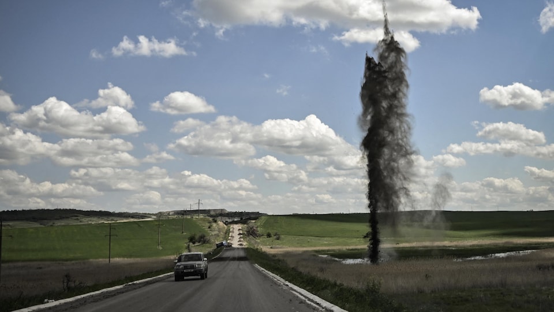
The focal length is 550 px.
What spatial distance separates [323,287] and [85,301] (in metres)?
11.3

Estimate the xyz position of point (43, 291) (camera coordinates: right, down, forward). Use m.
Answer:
(-15.88, 9.20, 37.34)

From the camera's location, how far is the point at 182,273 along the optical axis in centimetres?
4153

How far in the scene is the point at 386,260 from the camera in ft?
201

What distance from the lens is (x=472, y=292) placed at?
27.3 meters

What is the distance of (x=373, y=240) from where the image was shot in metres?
61.8

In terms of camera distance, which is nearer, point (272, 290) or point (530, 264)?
point (272, 290)

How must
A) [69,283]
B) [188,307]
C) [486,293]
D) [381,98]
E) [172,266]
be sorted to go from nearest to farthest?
[188,307], [486,293], [69,283], [381,98], [172,266]

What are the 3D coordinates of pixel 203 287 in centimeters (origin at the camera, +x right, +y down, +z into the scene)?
(-435, 782, 3269)

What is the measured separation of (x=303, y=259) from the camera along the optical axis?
70875 millimetres

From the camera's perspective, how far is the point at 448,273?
36562 mm

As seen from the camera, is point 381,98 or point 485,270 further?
point 381,98

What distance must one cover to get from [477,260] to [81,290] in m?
41.0

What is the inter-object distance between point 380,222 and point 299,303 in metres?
40.7

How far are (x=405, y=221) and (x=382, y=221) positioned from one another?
159 inches

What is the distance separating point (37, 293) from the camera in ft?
115

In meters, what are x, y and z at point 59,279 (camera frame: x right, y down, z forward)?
(-22.81, 13.00, 57.66)

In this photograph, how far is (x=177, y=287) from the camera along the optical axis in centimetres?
3369

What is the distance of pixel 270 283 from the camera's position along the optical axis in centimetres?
3441

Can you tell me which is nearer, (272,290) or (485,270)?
(272,290)

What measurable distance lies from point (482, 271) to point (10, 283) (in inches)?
1752

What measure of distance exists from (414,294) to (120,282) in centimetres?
2163

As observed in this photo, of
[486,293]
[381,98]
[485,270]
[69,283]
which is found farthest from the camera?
[381,98]
